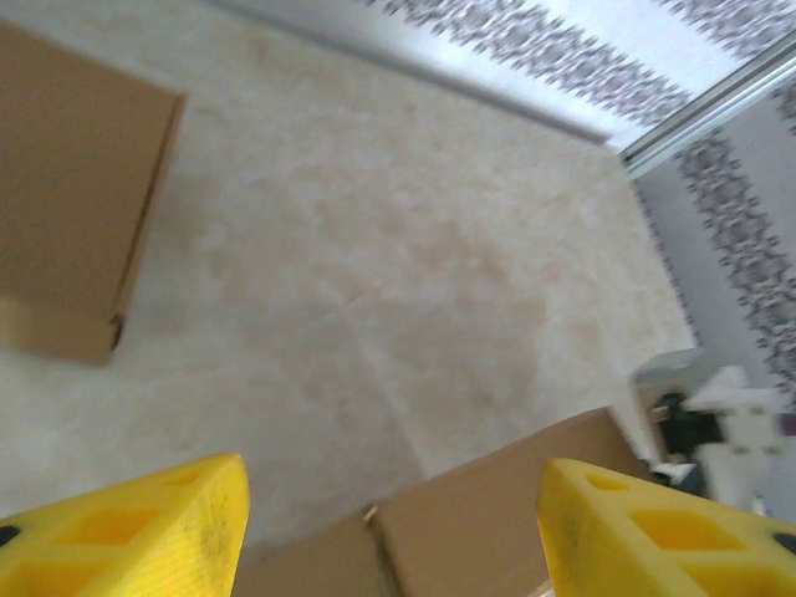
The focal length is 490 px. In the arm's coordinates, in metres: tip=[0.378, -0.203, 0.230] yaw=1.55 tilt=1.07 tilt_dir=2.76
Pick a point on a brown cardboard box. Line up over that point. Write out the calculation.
Brown cardboard box: pixel (87, 129)
Going straight down, the gripper lands at: (168, 537)
Offset right in the image: about -0.093 m
Offset up in the image: about 0.189 m
Image right, in the arm's axes = (cos(yaw), sin(yaw)) = (cos(1.55), sin(1.55)) = (0.021, 1.000)
Image up, in the arm's axes = (-sin(yaw), cos(yaw)) = (-1.000, 0.021)
Move = offset right * image right + offset up * image up = -0.093 * (0.021, 1.000) + 0.189 * (-1.000, 0.021) = (-0.191, -0.089) m
Goal = tip + move = (0.378, -0.203) + (-0.191, -0.089) = (0.187, -0.292) m
Length of the move = sqrt((-0.191)^2 + (-0.089)^2) = 0.211 m
Lined up before the move (within 0.02 m)? 0.211 >= 0.02, so no
